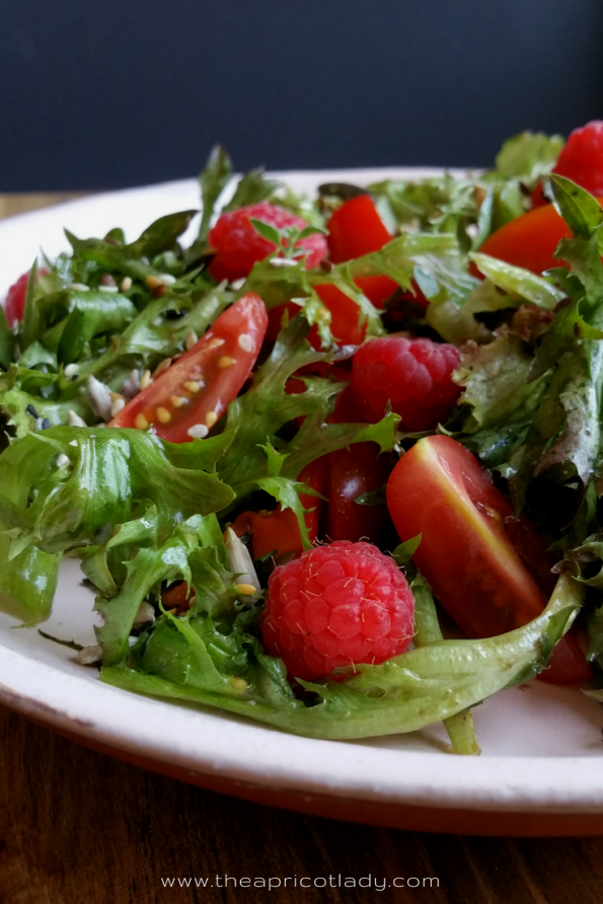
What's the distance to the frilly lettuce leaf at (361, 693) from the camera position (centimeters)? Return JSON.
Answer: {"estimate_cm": 15.2}
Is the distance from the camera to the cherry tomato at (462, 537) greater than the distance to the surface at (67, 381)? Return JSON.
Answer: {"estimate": false}
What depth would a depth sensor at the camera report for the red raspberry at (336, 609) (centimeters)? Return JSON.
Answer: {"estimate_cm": 15.4}
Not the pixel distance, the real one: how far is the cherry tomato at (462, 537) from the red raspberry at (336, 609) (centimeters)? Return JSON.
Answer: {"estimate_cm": 2.7}
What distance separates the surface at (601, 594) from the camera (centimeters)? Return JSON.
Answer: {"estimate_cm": 16.6}
